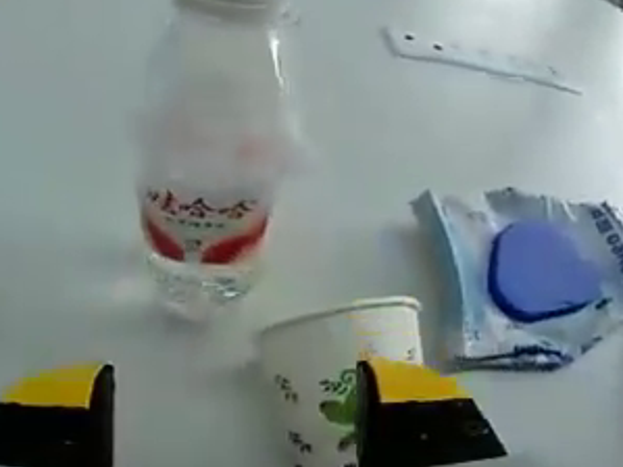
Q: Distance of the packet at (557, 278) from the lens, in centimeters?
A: 27.2 cm
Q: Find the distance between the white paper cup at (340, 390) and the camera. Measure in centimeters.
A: 16.5 cm
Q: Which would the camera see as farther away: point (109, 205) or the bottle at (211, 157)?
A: point (109, 205)
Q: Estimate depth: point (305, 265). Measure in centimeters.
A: 24.7 cm
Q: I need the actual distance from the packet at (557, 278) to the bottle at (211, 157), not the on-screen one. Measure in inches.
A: 10.2 in
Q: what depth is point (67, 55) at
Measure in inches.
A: 11.9 in
